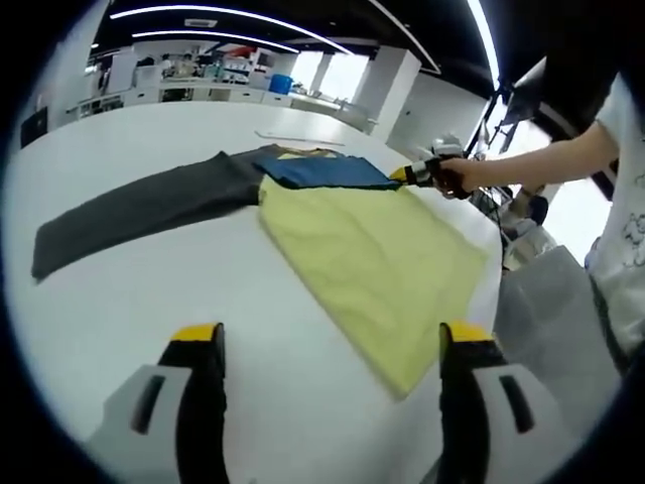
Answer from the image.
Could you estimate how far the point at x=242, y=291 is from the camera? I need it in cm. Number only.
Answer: 14.9
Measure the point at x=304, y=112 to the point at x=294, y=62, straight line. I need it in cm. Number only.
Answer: 681.3
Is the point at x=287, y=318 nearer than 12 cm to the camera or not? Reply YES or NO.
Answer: NO
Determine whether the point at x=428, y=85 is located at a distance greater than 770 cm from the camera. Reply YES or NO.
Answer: NO
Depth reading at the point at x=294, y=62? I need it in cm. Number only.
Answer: 525.1
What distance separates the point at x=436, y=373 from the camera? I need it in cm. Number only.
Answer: 14.4
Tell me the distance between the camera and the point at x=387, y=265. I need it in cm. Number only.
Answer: 23.1
